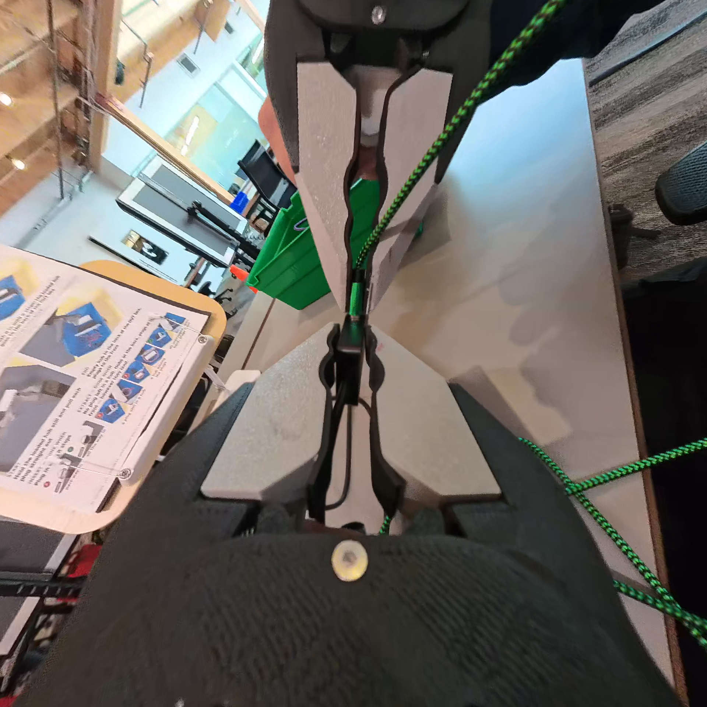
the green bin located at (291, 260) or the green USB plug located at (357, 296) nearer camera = The green USB plug.
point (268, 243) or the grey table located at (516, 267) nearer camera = The grey table located at (516, 267).
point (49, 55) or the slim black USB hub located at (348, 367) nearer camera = The slim black USB hub located at (348, 367).
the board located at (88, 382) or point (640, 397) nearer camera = Point (640, 397).
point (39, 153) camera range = 497.9 centimeters.
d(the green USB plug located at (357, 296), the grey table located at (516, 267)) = 17.5 centimeters.
